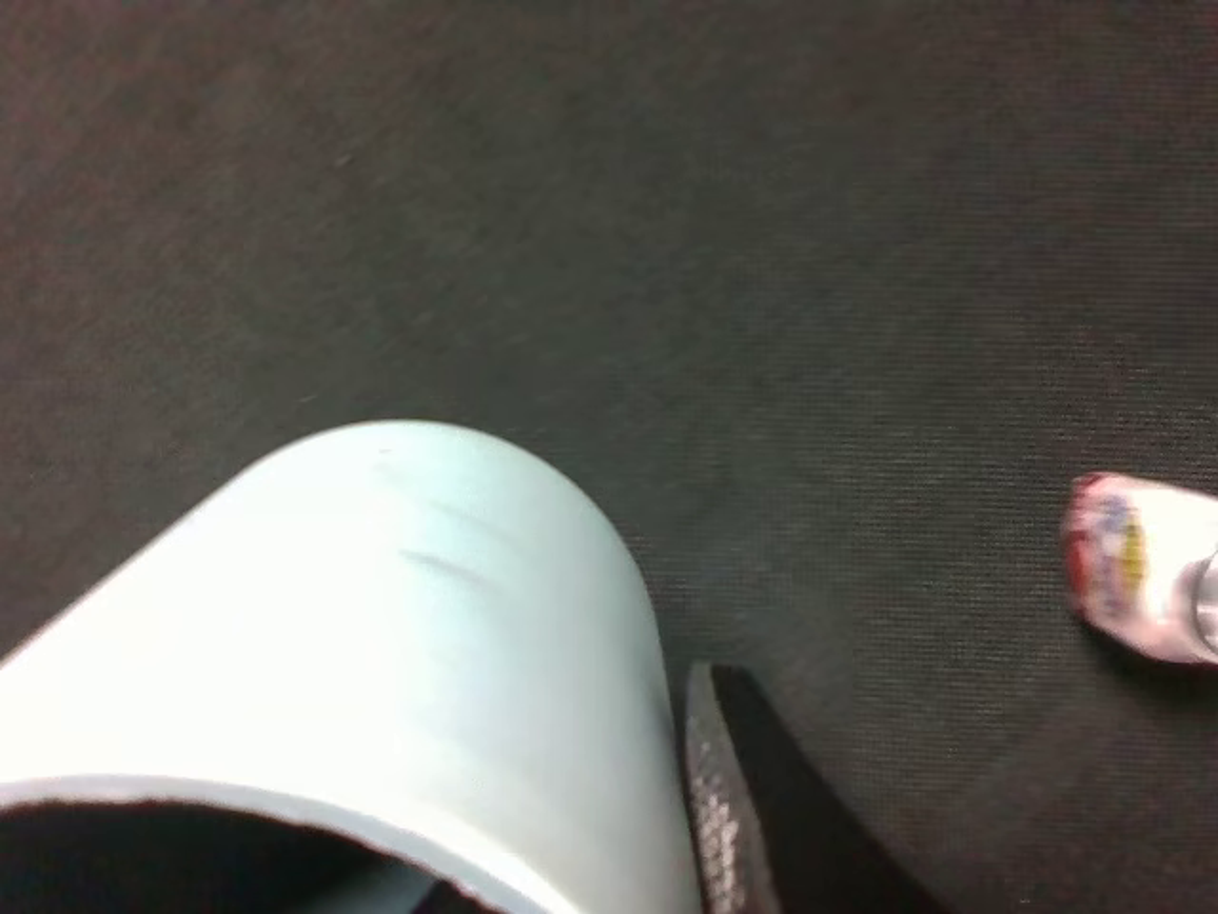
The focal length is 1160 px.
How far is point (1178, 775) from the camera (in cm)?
32.6
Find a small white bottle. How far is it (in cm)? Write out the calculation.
Position in the image: (1142, 574)
Opposite edges: (1139, 478), (1139, 654)
Apparent size = 654 − 478 = 176 px
Actual size ≈ 4.5 cm
Distance = focal length × actual size ÷ apparent size = 1160 × 4.5 ÷ 176 = 29.7 cm
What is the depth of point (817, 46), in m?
0.31
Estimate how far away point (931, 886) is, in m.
0.33
